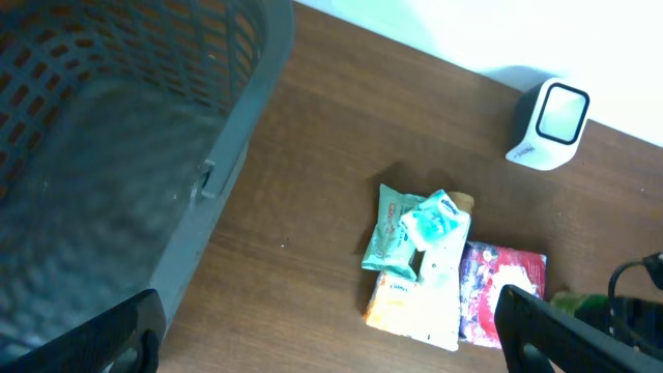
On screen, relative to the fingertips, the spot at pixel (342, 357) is lower.
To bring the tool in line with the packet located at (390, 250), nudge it right.
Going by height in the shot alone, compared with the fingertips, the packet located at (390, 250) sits higher.
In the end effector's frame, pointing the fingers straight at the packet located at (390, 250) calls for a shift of 8cm to the right and 21cm down.
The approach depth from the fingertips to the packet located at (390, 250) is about 31cm.
